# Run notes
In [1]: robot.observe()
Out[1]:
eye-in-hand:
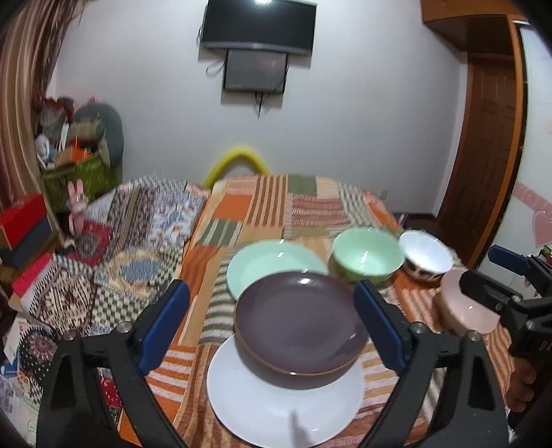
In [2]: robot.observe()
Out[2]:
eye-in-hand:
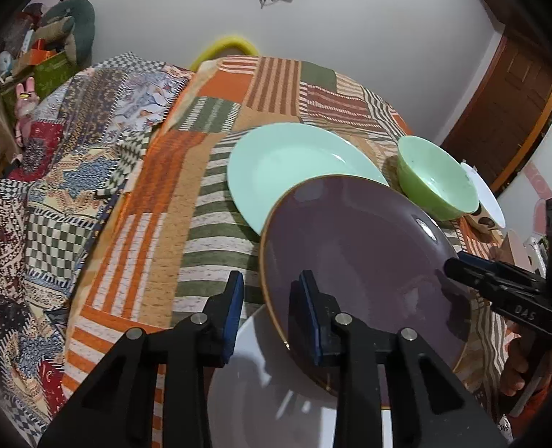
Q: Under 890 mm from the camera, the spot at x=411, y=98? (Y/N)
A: N
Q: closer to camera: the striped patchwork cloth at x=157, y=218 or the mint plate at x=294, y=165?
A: the striped patchwork cloth
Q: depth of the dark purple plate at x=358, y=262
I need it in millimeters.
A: approximately 155 mm
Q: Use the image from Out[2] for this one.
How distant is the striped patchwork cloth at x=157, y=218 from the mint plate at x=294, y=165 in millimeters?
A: approximately 155 mm
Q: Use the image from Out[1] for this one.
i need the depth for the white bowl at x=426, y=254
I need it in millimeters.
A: approximately 442 mm
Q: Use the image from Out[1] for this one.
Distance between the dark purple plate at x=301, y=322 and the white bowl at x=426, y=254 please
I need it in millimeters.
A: approximately 367 mm
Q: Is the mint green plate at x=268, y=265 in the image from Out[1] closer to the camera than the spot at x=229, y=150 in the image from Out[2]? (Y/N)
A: N
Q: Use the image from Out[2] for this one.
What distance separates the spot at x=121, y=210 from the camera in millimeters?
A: approximately 225 mm
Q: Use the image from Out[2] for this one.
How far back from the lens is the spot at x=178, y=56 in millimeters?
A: approximately 920 mm
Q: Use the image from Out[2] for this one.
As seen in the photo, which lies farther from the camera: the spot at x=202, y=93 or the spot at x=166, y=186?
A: the spot at x=202, y=93
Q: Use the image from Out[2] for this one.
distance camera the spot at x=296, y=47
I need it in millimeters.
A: approximately 1021 mm
